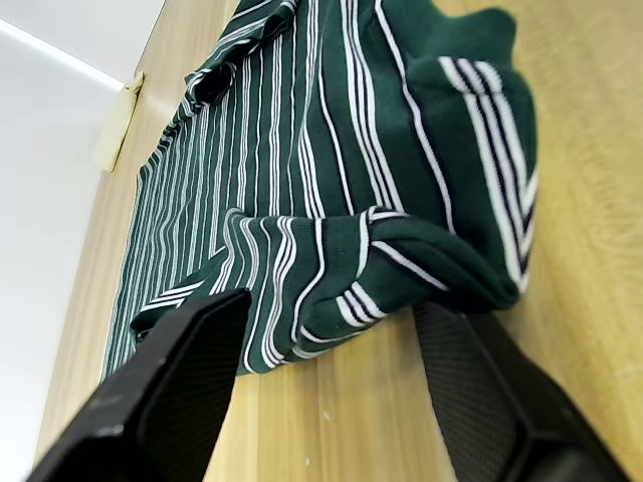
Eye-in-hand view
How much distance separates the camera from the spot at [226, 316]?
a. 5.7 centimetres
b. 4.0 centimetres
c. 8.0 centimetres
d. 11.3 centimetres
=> c.
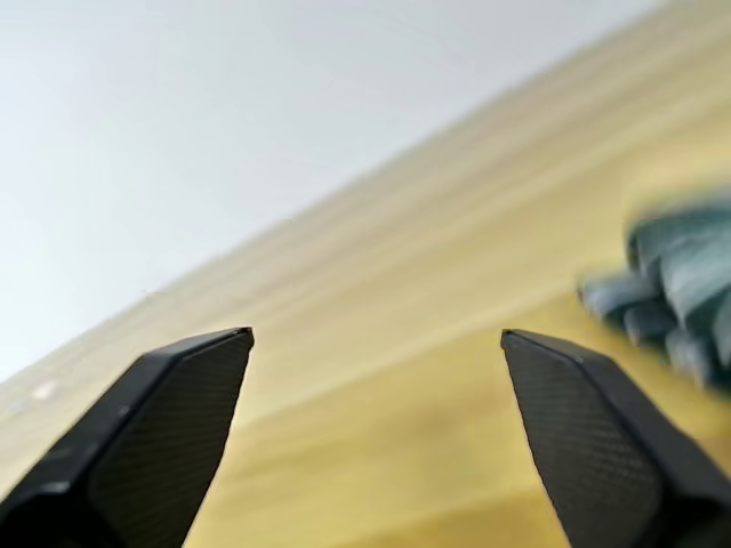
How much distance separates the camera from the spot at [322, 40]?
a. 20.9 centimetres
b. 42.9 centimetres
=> b.
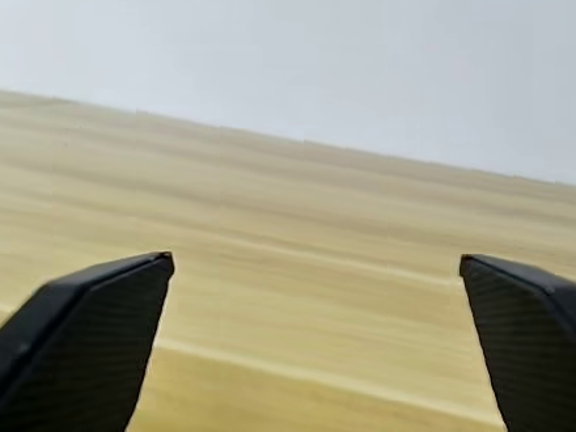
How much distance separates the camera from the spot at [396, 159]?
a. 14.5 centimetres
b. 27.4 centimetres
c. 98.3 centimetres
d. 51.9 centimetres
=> d.
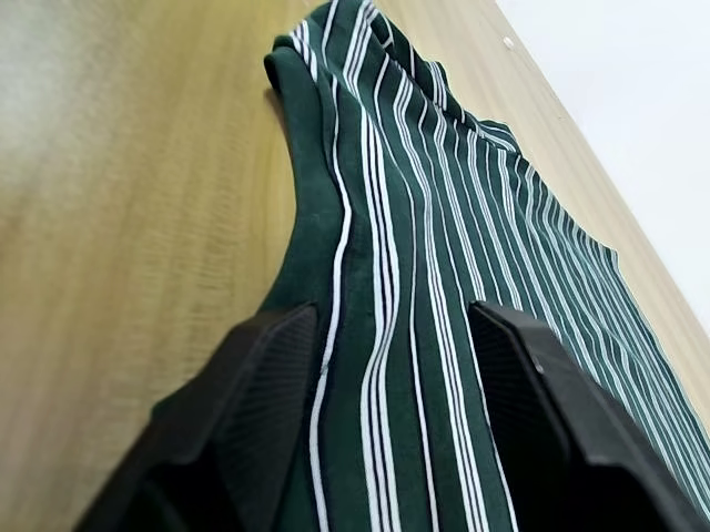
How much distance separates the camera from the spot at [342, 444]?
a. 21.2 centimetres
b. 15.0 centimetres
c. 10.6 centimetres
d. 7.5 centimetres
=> c.
